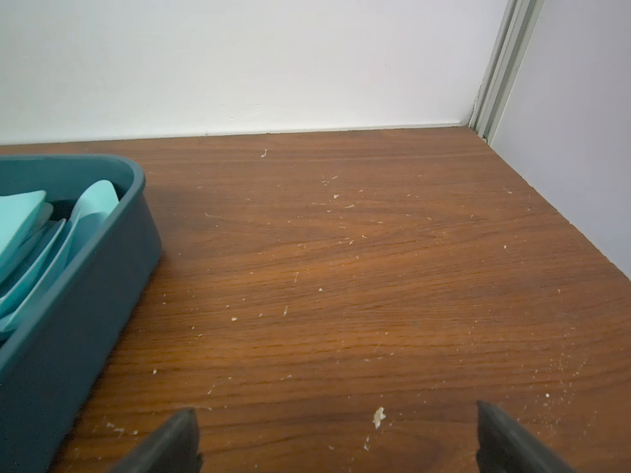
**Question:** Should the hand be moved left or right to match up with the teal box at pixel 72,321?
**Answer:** Left, I think.

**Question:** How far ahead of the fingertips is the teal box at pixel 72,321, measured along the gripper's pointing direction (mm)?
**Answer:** About 69 mm.

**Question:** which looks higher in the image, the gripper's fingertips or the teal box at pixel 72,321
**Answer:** The teal box at pixel 72,321 is higher in the image.

